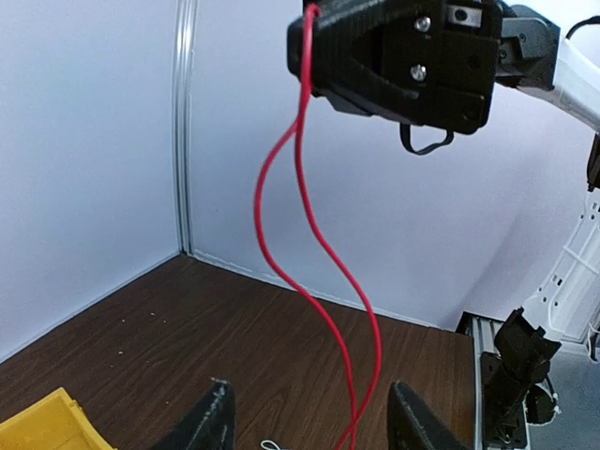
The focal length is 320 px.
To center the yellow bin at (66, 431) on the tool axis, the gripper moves 30.0 centimeters to the left and 24.1 centimeters down.
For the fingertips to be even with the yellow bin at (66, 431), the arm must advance 6.8 centimeters.
